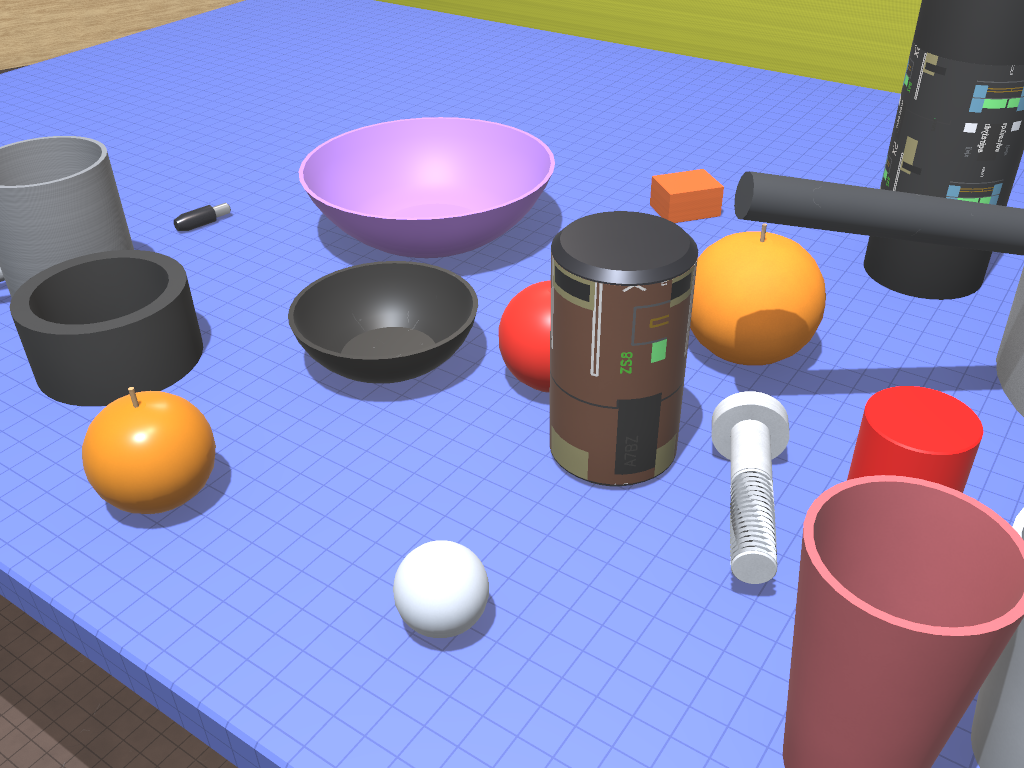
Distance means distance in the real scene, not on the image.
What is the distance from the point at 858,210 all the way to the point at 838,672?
8.91 inches

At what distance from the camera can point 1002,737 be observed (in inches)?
13.08

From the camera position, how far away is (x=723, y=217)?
723mm

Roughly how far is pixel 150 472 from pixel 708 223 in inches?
17.50

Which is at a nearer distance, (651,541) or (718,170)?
(651,541)

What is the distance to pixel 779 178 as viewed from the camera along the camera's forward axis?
1.422 ft

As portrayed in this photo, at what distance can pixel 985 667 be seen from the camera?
11.03 inches

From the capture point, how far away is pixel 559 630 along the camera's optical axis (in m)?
0.408

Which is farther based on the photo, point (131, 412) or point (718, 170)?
point (718, 170)

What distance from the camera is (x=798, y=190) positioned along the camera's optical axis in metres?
0.432

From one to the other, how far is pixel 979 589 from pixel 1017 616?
0.136ft

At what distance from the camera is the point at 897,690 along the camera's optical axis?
11.16 inches

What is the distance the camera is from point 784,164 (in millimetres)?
800

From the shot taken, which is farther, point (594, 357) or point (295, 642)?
point (594, 357)

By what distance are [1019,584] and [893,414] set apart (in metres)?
0.121

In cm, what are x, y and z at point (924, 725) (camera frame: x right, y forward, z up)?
(12.6, 29.4, -10.4)

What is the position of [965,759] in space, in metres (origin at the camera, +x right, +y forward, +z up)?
(0.167, 0.357, -0.139)
